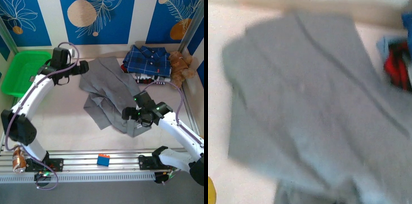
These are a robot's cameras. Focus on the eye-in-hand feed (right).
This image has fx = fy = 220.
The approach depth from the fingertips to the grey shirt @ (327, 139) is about 0.26 m.
